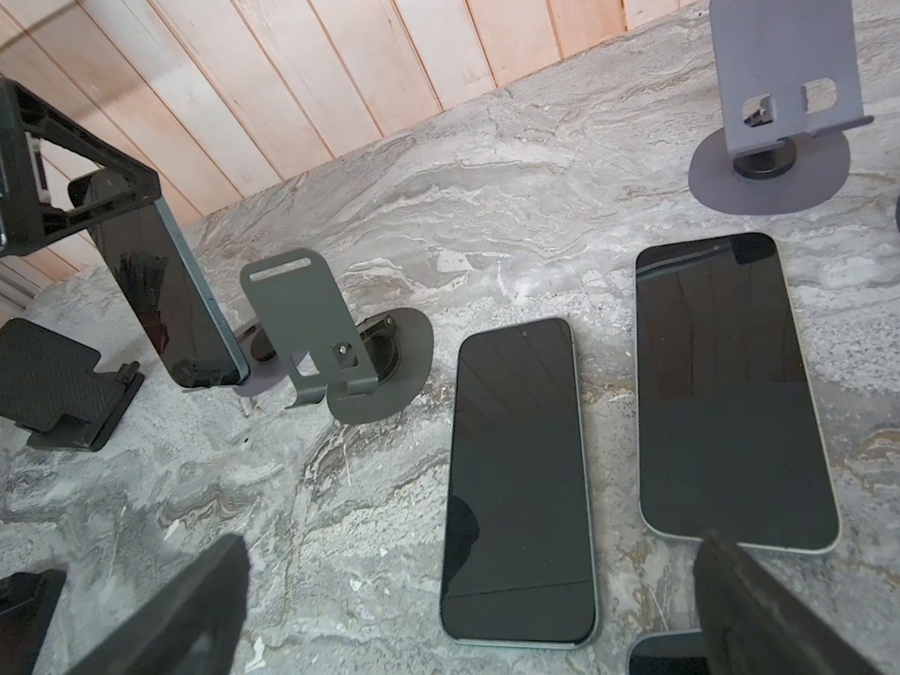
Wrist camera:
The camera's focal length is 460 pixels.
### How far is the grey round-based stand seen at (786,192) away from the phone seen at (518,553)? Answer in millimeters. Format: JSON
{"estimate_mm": 238}

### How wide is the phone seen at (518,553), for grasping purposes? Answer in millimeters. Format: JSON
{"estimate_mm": 70}

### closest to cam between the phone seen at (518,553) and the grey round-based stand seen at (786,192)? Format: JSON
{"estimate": "phone"}

